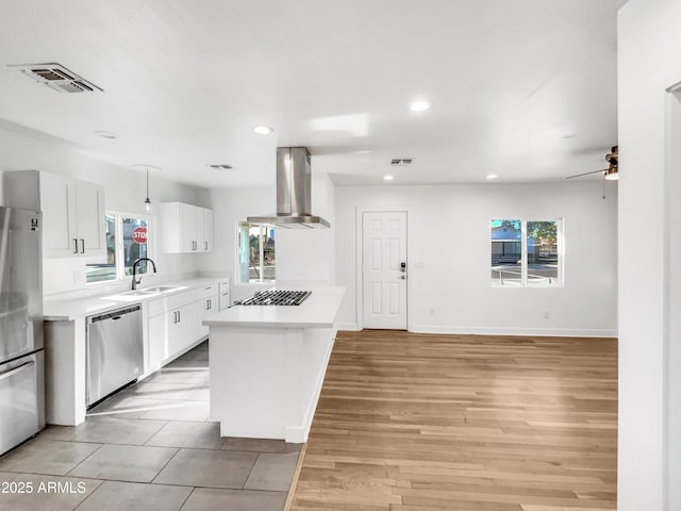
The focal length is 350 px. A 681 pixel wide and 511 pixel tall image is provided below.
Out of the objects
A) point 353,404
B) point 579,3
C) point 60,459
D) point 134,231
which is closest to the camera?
point 579,3

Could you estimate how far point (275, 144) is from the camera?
3.28 metres

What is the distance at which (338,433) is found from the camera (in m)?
2.73

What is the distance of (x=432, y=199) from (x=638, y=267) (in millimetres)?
4484

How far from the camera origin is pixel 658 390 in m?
1.21

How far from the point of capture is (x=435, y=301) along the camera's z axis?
5.71 meters

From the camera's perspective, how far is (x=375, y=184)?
18.4 ft

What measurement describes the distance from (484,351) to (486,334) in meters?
0.91

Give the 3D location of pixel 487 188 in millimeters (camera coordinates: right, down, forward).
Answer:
(2354, -1062, 5574)

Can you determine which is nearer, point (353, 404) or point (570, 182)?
point (353, 404)

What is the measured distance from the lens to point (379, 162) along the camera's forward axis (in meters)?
4.04

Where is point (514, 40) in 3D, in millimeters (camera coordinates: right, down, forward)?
(816, -1005, 1637)

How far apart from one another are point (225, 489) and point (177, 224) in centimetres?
378

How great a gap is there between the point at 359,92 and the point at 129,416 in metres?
3.15

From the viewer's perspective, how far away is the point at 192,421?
2.90 meters

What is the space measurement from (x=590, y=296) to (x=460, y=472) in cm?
453

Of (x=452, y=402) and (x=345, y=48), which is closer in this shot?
(x=345, y=48)

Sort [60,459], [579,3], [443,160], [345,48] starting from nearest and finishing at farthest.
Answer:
[579,3]
[345,48]
[60,459]
[443,160]

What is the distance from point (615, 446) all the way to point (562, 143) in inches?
102

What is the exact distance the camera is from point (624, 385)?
1386mm

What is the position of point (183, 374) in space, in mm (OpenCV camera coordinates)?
(-1778, 1344, 3953)

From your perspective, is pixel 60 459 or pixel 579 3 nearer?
pixel 579 3

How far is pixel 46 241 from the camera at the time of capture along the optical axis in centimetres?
293
